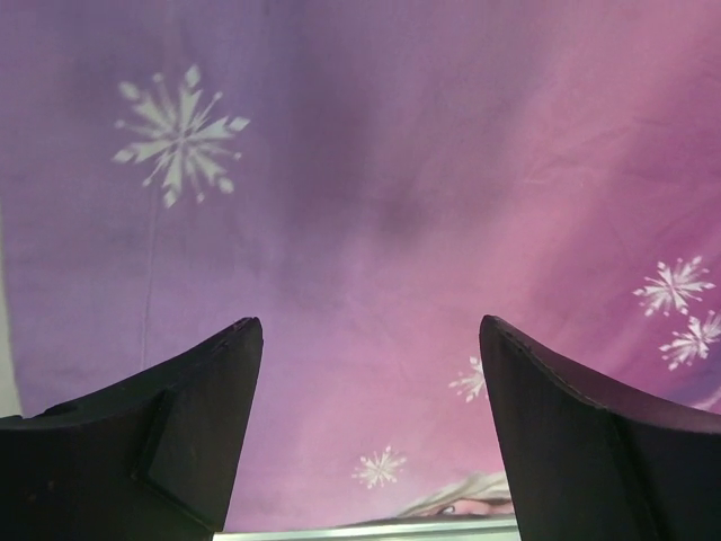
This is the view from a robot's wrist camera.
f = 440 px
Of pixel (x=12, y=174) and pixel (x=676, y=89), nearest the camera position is pixel (x=12, y=174).
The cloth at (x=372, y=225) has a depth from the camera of seventeen centimetres.
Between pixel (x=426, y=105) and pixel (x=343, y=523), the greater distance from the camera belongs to pixel (x=343, y=523).
